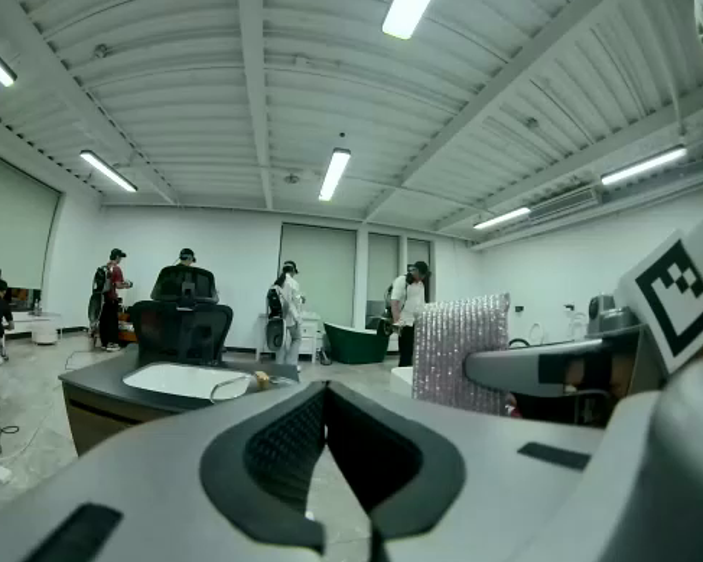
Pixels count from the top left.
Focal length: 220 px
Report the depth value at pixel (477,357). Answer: Approximately 15.9 cm.
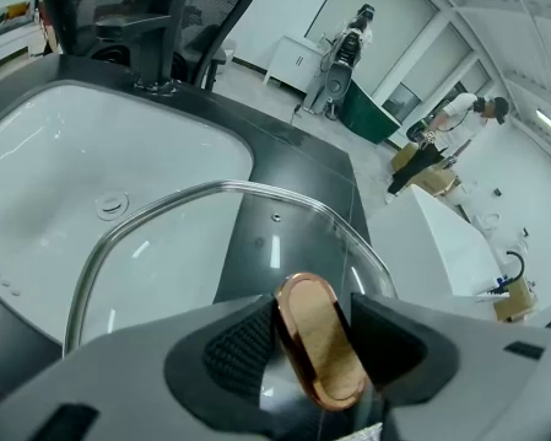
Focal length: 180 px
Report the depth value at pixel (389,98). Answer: Approximately 250.3 cm.
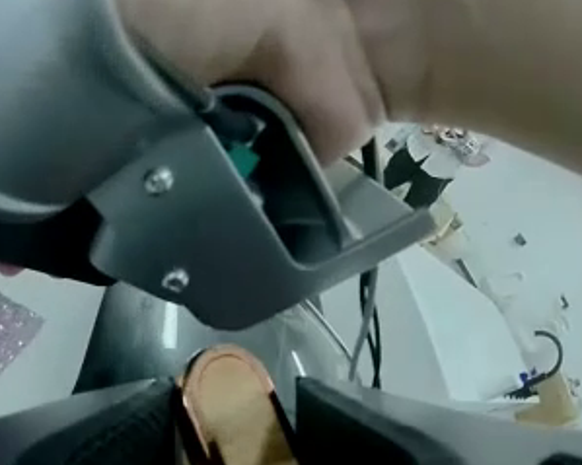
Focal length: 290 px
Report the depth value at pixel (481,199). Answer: Approximately 443.1 cm.
